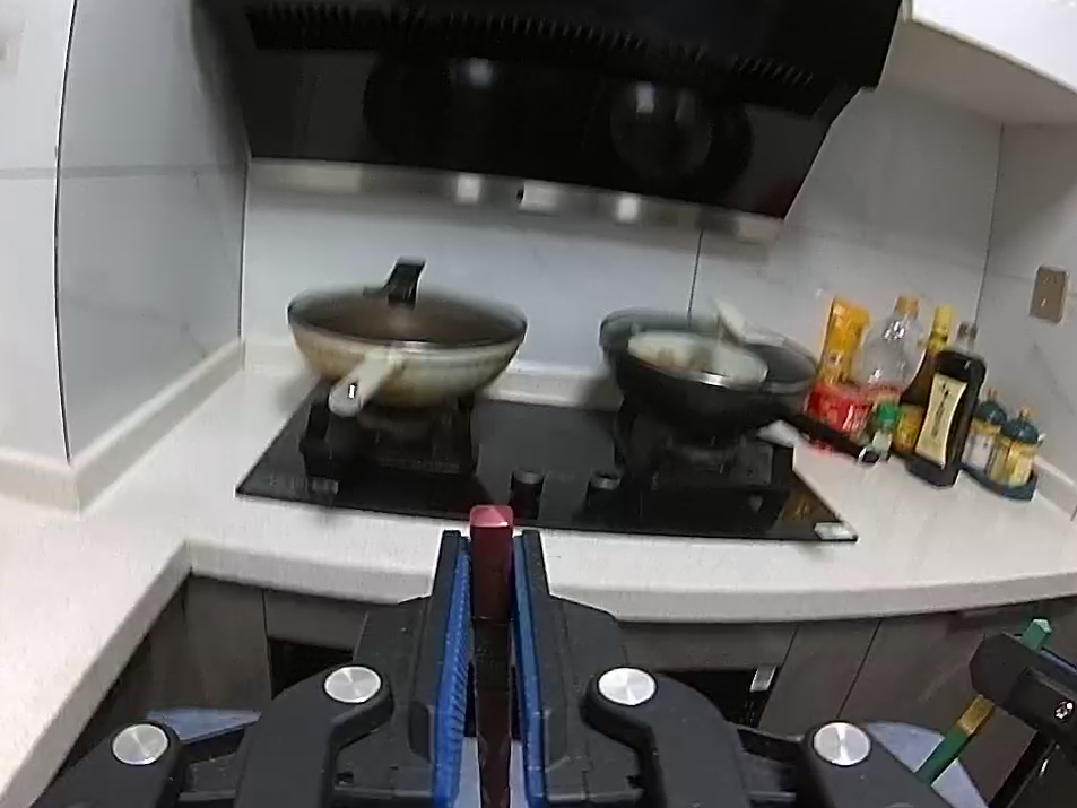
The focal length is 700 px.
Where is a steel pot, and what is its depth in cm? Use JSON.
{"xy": [404, 345], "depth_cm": 81.2}
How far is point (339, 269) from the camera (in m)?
1.174
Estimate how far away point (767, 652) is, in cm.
70.9
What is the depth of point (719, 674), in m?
0.720
